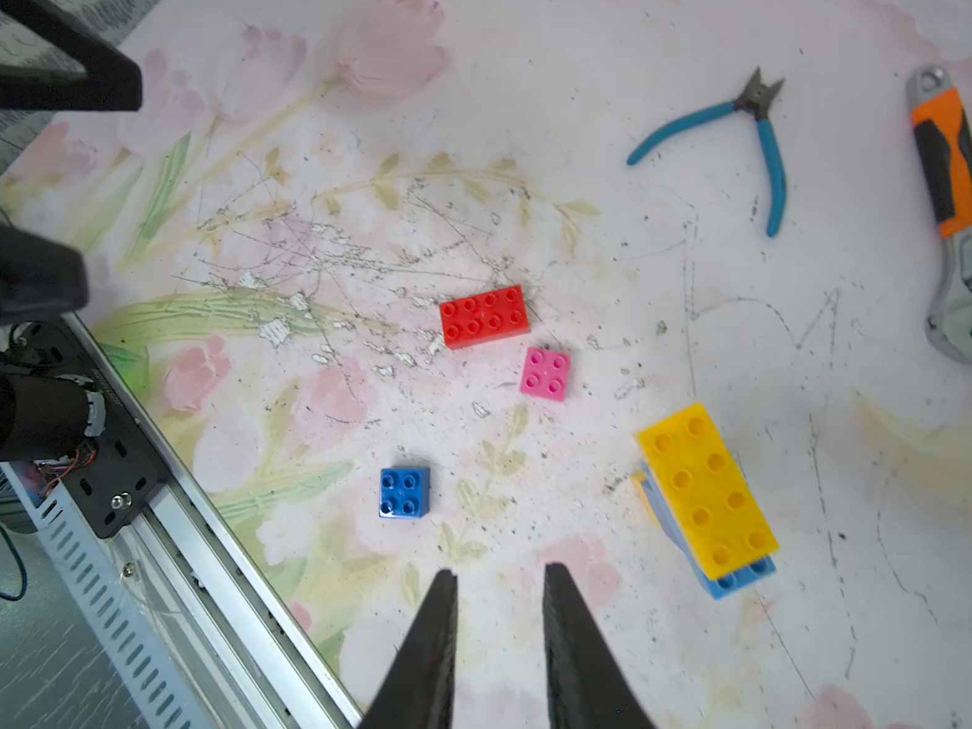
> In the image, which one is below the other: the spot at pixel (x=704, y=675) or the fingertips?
In the image, the spot at pixel (x=704, y=675) is below the fingertips.
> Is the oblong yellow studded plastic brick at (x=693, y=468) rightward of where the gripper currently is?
Yes
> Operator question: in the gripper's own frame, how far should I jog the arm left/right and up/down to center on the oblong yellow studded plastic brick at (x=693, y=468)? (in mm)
You'd move 87 mm to the right and 37 mm down.
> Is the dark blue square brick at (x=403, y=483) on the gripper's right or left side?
Left, as far as I can tell.
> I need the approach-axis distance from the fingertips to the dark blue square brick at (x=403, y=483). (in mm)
164 mm more.
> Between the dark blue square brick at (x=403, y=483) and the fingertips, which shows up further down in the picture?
In the picture, the fingertips appear further down.
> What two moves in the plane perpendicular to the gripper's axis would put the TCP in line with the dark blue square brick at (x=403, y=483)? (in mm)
To line the gripper up with the dark blue square brick at (x=403, y=483) in its own frame, it should move 67 mm to the left and 123 mm down.
